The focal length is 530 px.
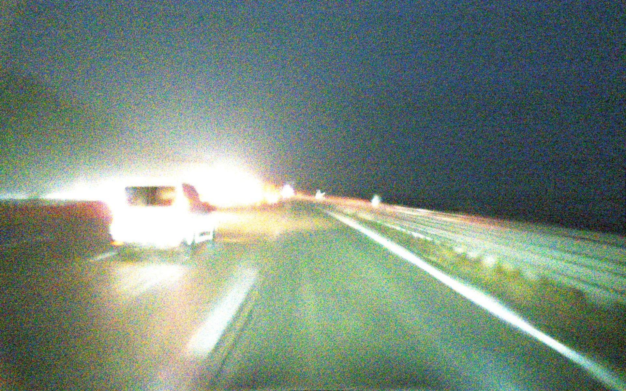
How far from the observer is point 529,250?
8.57 meters

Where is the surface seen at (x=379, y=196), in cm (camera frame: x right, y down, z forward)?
(303, 21, 2613)

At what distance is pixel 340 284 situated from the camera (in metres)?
8.97

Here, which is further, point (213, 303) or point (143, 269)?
point (143, 269)

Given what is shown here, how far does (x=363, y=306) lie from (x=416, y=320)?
2.96 ft

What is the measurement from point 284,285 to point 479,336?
3657mm

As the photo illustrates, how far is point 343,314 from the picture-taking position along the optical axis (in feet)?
22.0

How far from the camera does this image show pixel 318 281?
927 centimetres

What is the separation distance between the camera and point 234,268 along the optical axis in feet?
34.9

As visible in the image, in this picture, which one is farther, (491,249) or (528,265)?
(491,249)

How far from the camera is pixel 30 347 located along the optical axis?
5237 millimetres

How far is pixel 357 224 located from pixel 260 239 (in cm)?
964

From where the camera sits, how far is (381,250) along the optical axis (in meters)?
14.3

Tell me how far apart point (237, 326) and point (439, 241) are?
31.8 feet

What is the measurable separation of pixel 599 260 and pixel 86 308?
662cm

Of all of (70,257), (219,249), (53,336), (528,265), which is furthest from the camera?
(219,249)

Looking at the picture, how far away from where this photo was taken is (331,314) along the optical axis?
661cm

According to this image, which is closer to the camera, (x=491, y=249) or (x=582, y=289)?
(x=582, y=289)

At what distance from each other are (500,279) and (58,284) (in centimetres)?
763

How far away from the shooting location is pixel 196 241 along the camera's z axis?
12854mm

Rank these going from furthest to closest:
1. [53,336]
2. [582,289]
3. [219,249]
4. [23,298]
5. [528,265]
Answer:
[219,249]
[528,265]
[23,298]
[582,289]
[53,336]

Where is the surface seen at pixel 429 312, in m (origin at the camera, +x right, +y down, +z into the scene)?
(1.45, 1.49, 6.82)

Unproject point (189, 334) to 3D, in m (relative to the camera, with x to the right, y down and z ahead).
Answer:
(-1.41, 1.49, 5.78)
